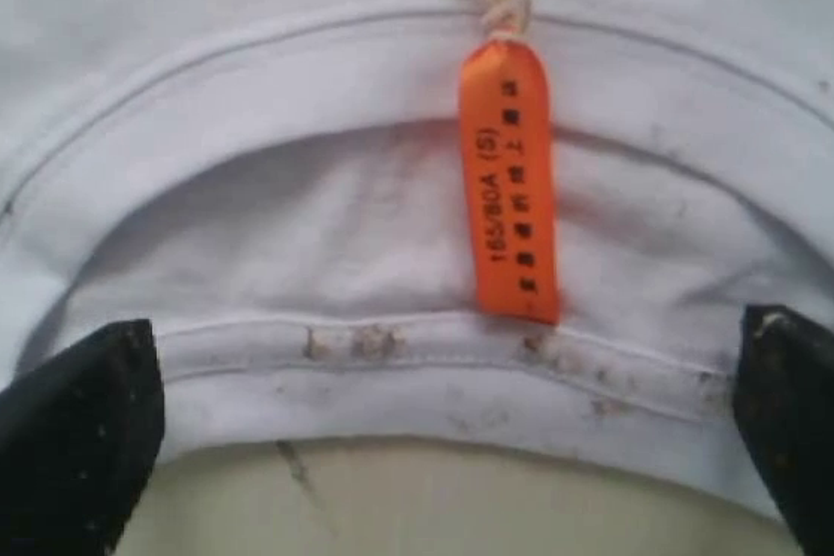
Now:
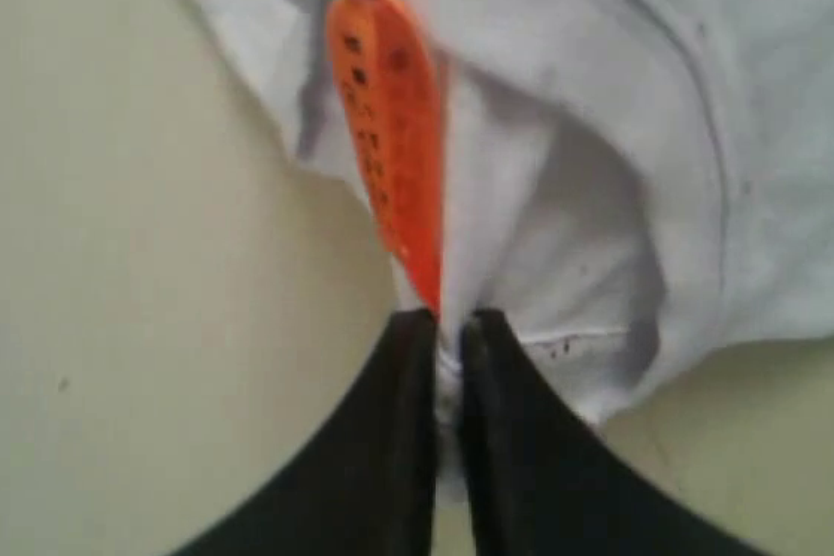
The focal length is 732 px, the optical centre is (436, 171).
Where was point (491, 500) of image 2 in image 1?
on the gripper
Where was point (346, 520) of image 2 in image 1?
on the gripper
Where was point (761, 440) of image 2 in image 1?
out of view
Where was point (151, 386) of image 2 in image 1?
out of view
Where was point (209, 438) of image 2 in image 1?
out of view
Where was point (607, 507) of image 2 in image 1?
on the gripper
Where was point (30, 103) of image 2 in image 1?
out of view
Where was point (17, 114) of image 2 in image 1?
out of view
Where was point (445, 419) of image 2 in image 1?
on the gripper
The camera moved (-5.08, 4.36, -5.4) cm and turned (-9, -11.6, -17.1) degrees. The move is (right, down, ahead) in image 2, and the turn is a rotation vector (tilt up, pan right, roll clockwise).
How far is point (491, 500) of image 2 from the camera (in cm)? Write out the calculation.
Match in image 1: it moves with the camera, so can't triangulate
Depth: about 6.8 cm
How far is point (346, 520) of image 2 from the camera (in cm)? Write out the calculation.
Match in image 1: it moves with the camera, so can't triangulate
Depth: about 6.4 cm
